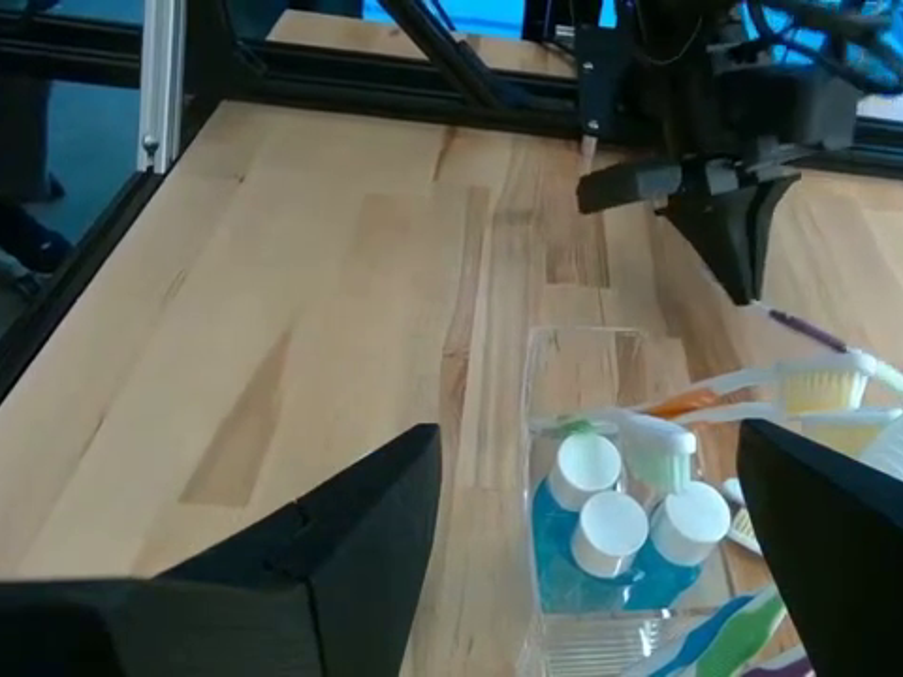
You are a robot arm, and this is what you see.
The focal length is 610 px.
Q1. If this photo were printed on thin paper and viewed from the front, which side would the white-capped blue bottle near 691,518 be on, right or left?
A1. Right

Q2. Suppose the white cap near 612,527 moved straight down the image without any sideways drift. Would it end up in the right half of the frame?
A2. Yes

